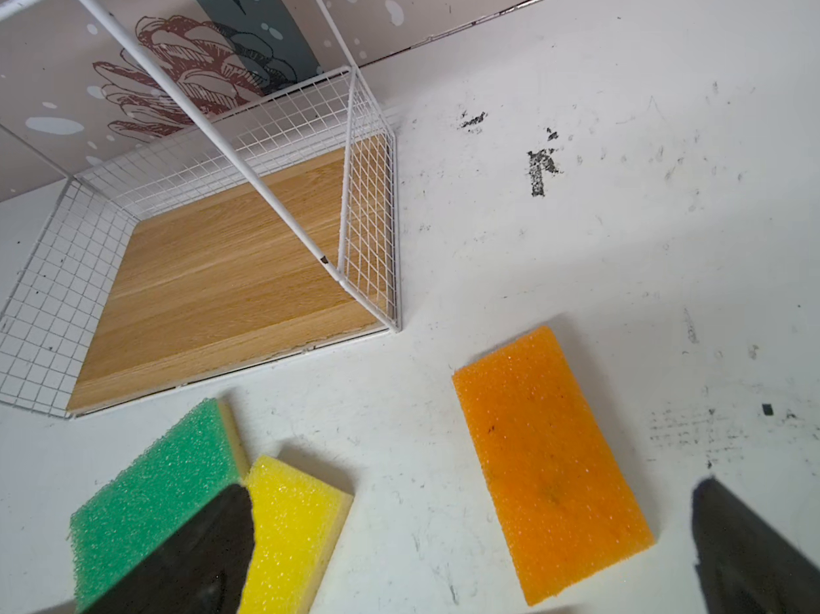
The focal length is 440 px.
### Is it accurate to tell a viewer of this photo that the light green sponge at 143,506 sits on the right side of the shelved orange sponge at 567,508?
no

### Starting your eye at the light green sponge at 143,506 in the image and moving it to the shelved orange sponge at 567,508, does your gaze move left or right?
right

